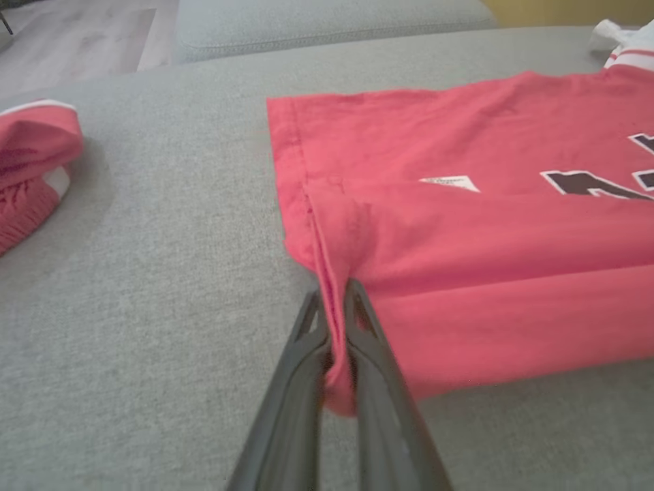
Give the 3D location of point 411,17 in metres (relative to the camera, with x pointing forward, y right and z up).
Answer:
(0.527, 0.132, 0.358)

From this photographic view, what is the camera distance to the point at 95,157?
0.718 feet

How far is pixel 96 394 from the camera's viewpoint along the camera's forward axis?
12.4 centimetres

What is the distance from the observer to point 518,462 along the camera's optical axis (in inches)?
4.35

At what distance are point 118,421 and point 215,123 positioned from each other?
0.628ft

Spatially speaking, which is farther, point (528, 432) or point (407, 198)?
point (407, 198)

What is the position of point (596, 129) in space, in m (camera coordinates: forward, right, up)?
(0.212, 0.177, 0.076)

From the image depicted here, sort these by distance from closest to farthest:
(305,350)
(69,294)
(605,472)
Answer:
(305,350) < (605,472) < (69,294)

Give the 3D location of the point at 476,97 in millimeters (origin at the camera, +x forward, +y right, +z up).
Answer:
(233, 105, 104)

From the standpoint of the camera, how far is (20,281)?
15.7 centimetres

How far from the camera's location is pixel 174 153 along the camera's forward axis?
21.6cm

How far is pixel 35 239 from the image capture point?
0.174m

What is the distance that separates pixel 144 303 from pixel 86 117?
0.661 feet

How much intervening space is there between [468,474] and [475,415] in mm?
20

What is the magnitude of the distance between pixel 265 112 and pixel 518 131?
0.171 m

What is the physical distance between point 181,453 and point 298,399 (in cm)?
8.0

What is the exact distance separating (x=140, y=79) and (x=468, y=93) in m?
0.287

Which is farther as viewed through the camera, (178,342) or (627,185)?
(627,185)

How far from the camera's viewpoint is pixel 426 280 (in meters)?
0.128

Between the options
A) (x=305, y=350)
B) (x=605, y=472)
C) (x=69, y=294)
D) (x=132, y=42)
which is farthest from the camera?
(x=132, y=42)

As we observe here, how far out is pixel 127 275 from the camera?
15.6 centimetres

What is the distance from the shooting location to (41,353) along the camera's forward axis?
135 millimetres

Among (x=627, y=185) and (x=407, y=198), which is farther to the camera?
(x=627, y=185)
